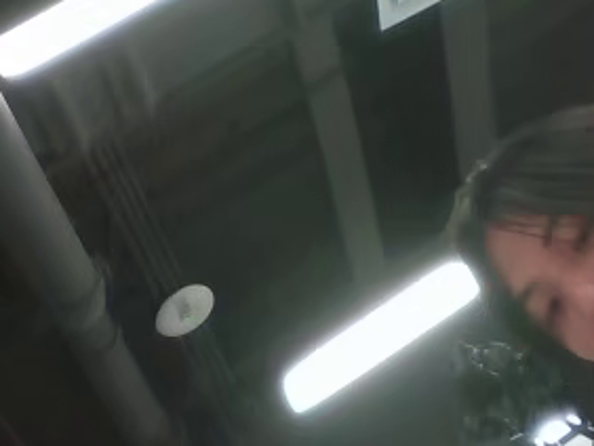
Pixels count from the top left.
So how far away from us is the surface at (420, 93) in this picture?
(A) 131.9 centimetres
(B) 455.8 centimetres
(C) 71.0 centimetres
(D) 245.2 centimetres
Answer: B
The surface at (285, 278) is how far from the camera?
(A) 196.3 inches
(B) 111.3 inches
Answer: A
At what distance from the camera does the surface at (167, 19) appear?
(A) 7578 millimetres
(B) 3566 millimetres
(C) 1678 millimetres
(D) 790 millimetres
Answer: B
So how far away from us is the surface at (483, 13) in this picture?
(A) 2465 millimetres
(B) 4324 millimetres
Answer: B
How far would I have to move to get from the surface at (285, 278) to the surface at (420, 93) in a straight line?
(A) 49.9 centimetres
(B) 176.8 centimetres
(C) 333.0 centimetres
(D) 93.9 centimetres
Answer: D
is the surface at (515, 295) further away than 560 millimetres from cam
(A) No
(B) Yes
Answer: B
